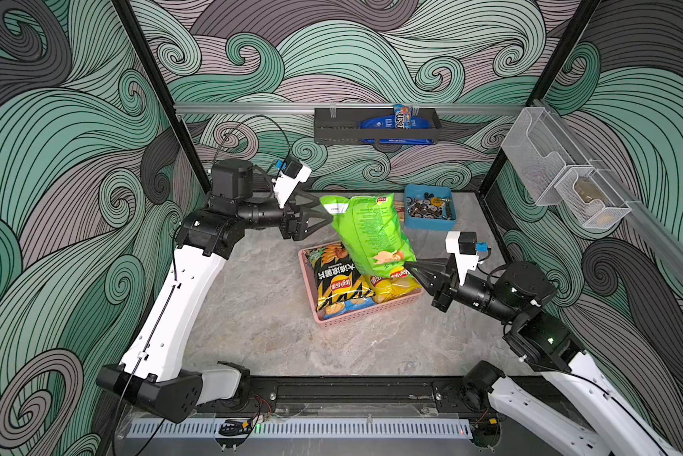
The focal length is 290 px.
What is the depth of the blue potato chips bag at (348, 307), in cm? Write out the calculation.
True span ≈ 16.1 cm
Edge pixels: (323, 316), (374, 298)
Span in pixels = √((374 - 323)² + (316 - 298)²) = 54 px
Distance = focal length · true span / span in pixels = 290 · 16.1 / 54 = 86.5 cm
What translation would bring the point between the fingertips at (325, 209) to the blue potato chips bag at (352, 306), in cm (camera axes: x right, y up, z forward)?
7.5, -28.5, 25.2
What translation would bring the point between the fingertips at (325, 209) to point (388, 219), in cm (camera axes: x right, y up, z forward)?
11.4, -2.0, -10.0
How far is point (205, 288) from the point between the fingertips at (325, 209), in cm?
27.5
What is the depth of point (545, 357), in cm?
44.2
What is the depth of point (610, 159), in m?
0.70
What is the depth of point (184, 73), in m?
0.90
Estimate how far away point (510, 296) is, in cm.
45.0
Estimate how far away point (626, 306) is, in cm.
66.9
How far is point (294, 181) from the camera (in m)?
0.53
